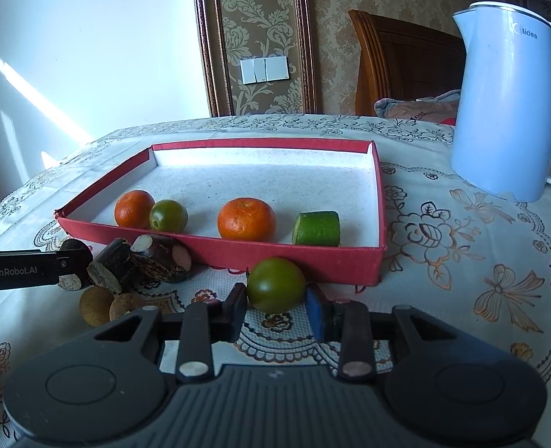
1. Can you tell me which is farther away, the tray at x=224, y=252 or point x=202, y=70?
point x=202, y=70
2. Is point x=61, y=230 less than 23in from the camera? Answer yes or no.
yes
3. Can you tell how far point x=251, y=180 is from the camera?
around 12.3in
